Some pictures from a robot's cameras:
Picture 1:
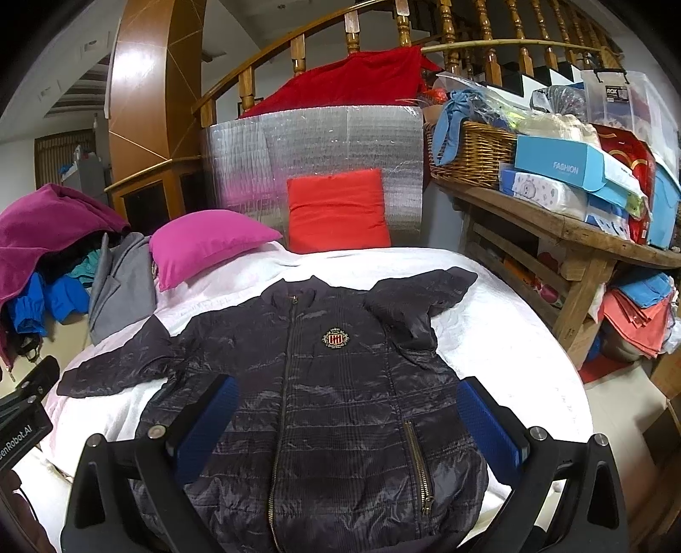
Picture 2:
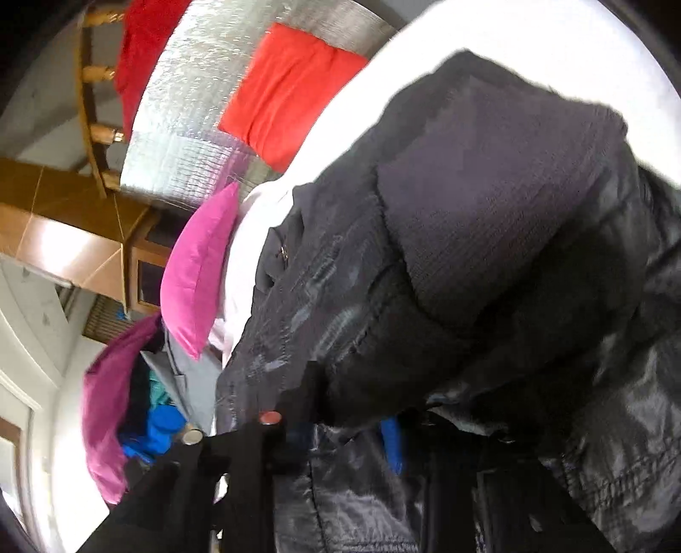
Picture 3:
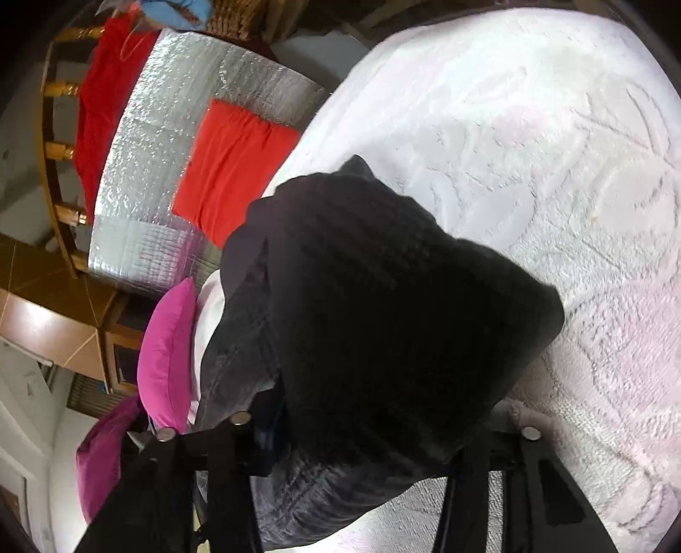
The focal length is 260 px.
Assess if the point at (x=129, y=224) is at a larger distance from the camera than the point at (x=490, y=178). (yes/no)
Yes
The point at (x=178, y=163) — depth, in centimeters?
66.6 cm
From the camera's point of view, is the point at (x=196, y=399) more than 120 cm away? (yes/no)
No
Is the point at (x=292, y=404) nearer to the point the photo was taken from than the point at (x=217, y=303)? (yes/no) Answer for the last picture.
Yes
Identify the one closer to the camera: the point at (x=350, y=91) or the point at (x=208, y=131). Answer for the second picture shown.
The point at (x=350, y=91)
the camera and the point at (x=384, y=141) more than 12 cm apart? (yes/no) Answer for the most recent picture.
Yes
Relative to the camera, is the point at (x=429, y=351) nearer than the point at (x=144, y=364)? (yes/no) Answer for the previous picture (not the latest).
Yes
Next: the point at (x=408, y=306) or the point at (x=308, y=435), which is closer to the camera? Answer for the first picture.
The point at (x=308, y=435)
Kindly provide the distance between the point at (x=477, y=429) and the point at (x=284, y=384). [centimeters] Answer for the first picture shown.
35.3 cm
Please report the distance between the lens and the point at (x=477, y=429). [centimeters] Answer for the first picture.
8.6 cm
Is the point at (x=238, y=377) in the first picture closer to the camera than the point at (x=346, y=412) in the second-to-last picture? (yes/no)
No
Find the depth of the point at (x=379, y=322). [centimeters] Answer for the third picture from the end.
52.2 cm
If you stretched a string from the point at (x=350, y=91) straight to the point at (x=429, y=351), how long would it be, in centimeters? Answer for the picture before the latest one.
51.8 cm
